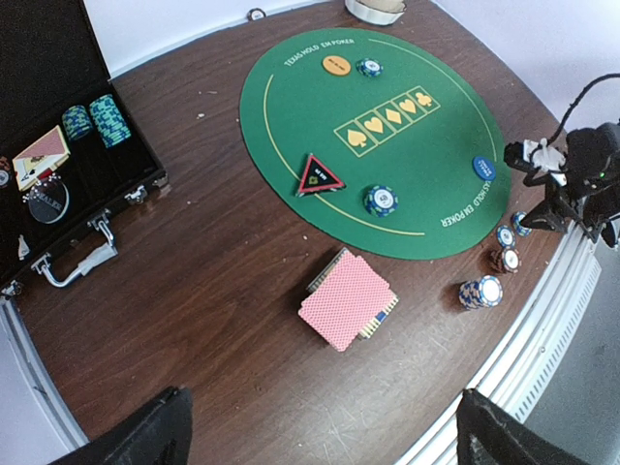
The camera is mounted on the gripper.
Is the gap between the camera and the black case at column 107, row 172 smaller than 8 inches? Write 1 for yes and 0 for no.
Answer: 0
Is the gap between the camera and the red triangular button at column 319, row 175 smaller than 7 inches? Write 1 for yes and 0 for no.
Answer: 0
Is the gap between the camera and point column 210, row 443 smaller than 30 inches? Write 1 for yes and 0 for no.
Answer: 1
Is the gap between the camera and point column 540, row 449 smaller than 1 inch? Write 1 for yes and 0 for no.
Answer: 0
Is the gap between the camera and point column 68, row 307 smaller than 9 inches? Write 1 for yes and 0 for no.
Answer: 0
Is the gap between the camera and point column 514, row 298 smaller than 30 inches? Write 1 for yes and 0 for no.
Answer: 1
